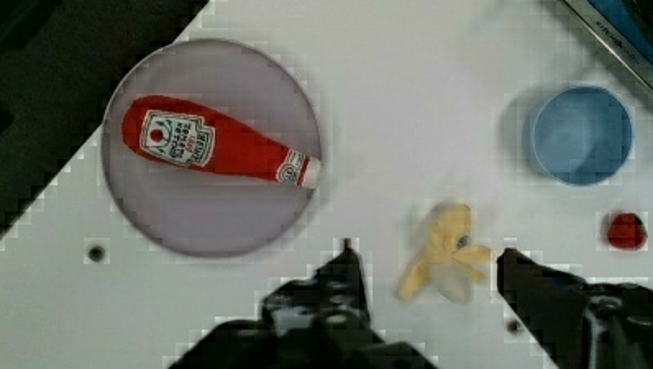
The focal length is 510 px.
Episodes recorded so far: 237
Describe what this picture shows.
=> A dark gripper reaches over a white table that holds a round plate with a bottle-shaped item on it, a small yellow object, a blue cup or bowl and a small red object.
How far off is the point at (x=443, y=251) from whoever took this picture? Roughly is fine.
=> 23 inches
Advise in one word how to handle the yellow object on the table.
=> Gently
depth of the spot at pixel (x=486, y=314)
Roughly is fine.
=> 23 inches
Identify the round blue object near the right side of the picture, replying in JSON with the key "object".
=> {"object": "cup or bowl"}
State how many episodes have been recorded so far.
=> 237 episodes
